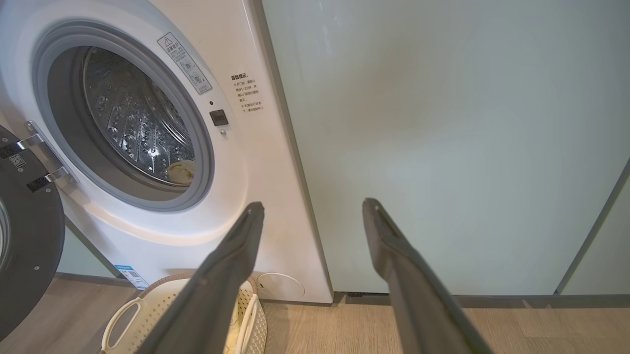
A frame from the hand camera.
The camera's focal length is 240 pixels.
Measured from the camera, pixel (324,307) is 57.6 centimeters away.
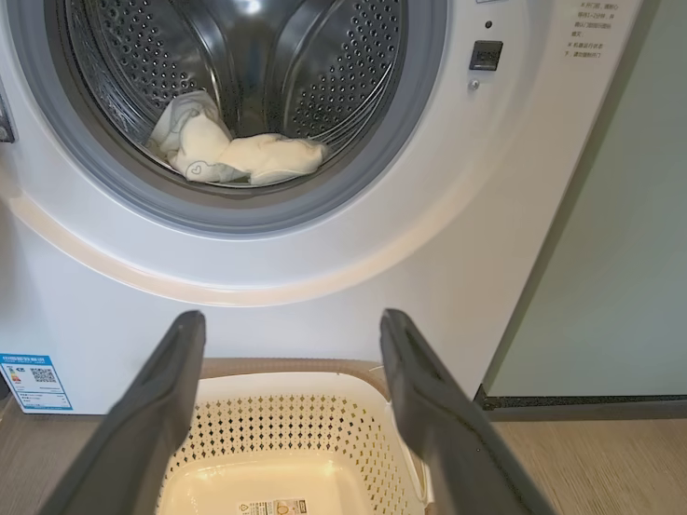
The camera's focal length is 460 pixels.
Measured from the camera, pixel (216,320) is 48.6 centimeters away.
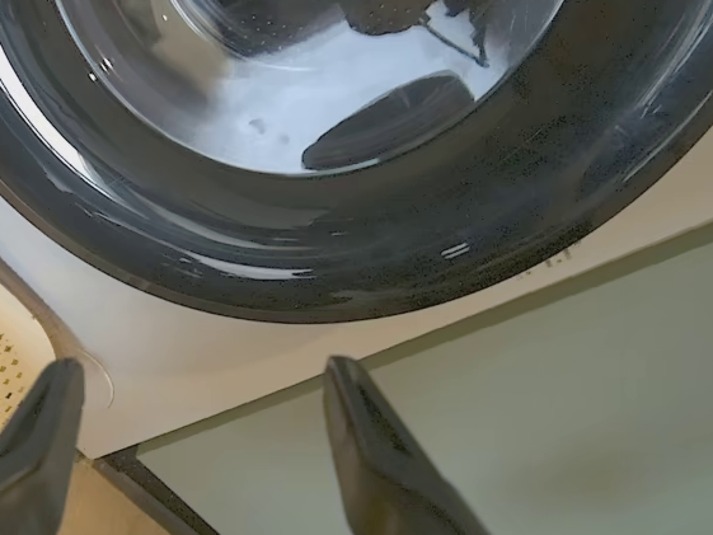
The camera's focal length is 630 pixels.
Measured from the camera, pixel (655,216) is 44.1 centimeters away.
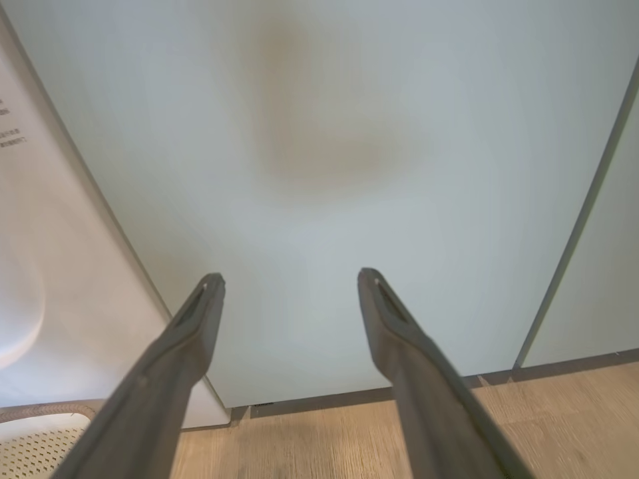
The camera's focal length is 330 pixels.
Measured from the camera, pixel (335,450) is 48.1 centimeters away.
